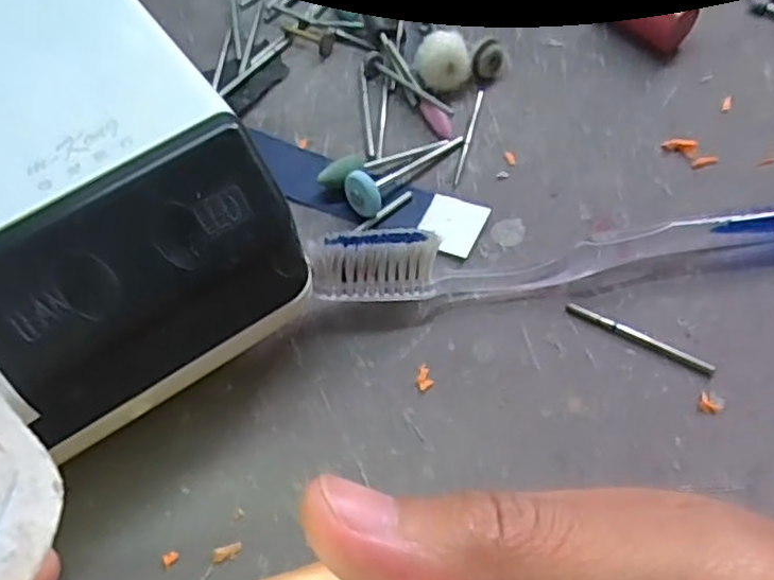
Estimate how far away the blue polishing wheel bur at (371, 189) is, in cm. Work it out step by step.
Endpoints: (361, 218), (460, 136)
Physical size ≈ 4.2 cm
Size in pixels = √((460 − 361)² + (218 − 136)²) = 129 px
Focal length ≈ 690 px
Distance = focal length × physical size ÷ size in pixels = 690 × 4.2 ÷ 129 = 22.5 cm
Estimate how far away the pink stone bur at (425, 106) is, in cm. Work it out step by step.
Endpoints: (382, 33), (450, 138)
Physical size ≈ 4.4 cm
Size in pixels = √((450 − 382)² + (138 − 33)²) = 125 px
Distance = focal length × physical size ÷ size in pixels = 690 × 4.4 ÷ 125 = 24.3 cm
